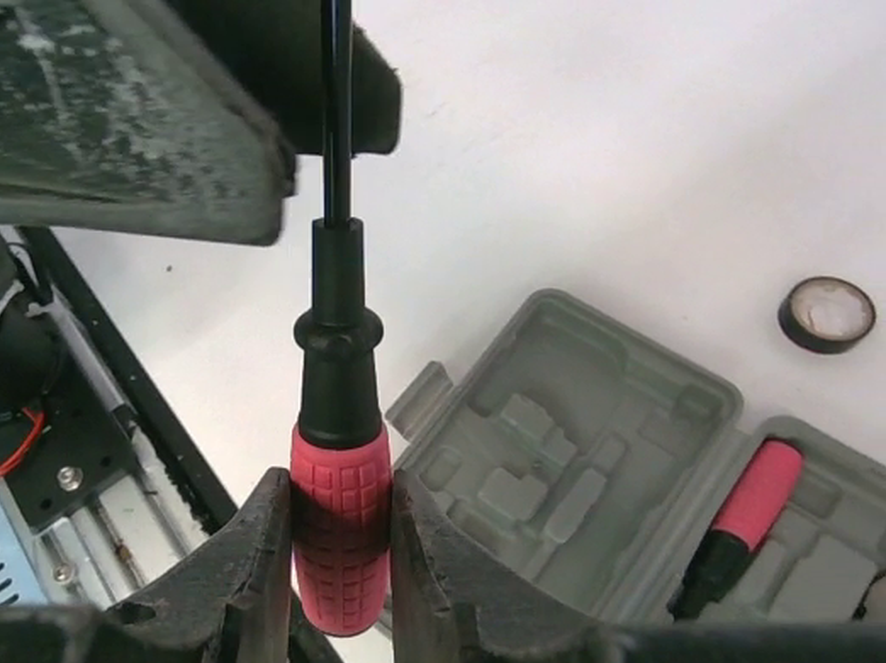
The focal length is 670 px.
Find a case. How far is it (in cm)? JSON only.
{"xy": [586, 450], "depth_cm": 33.8}
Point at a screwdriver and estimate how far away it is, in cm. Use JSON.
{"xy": [340, 456], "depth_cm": 12.7}
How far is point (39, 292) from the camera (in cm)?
40.9
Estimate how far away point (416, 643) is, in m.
0.10
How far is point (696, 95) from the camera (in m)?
0.43
